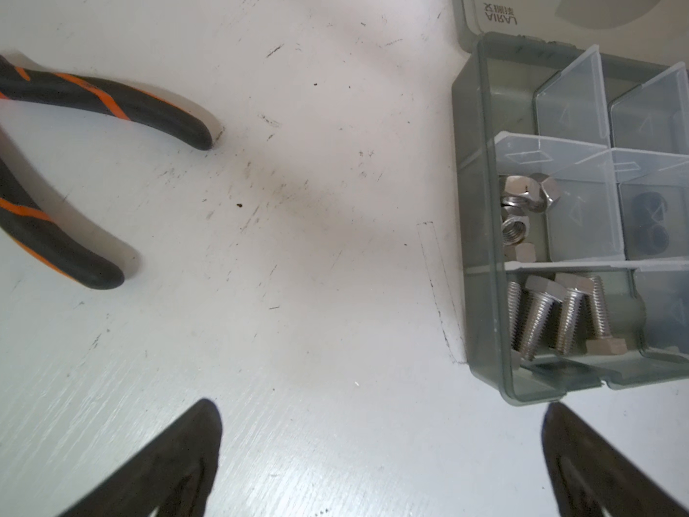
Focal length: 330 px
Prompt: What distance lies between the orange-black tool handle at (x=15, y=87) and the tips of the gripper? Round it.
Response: around 22cm

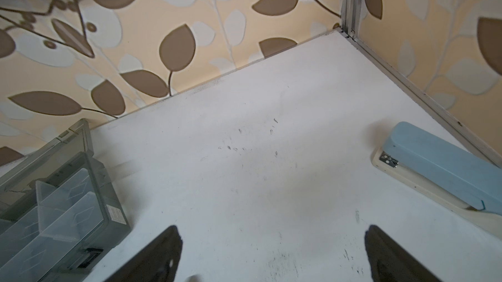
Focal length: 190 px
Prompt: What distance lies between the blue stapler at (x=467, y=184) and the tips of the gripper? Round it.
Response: around 21cm

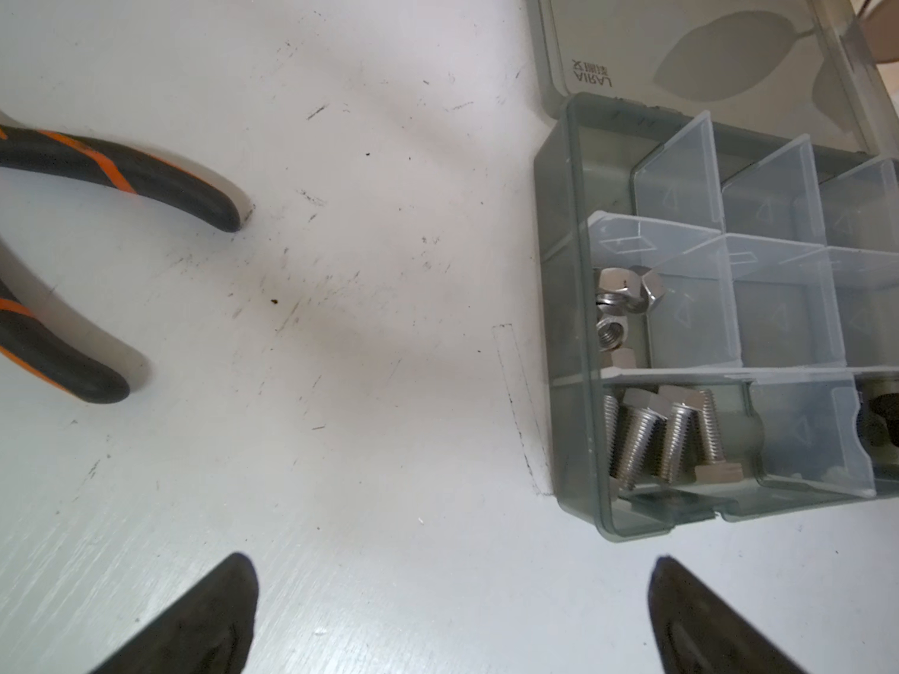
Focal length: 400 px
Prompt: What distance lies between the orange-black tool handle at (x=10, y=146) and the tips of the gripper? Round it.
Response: around 22cm

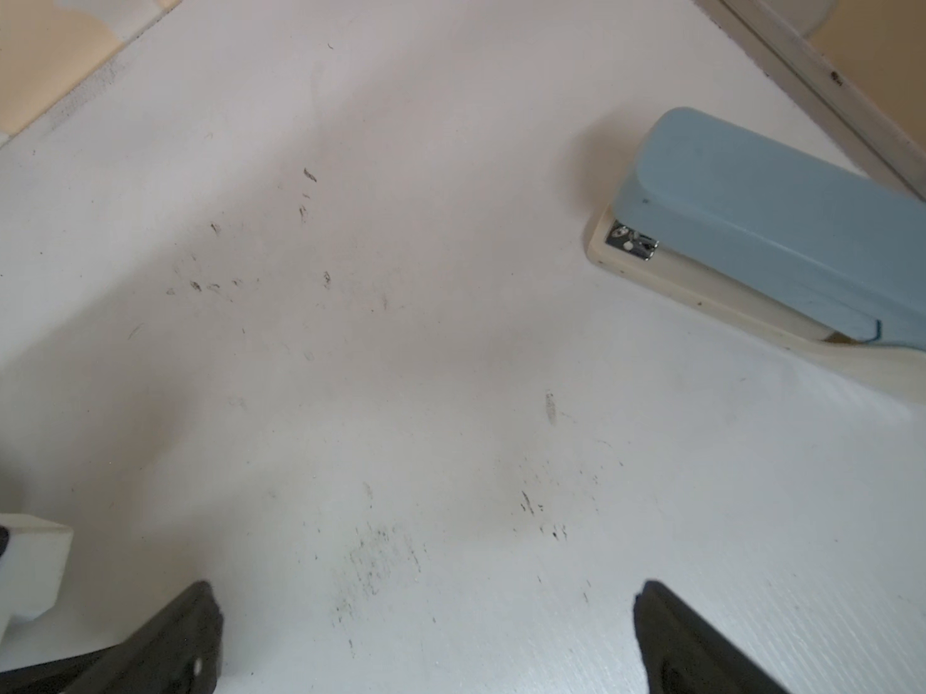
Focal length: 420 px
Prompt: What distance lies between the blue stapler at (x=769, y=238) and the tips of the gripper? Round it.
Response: around 15cm

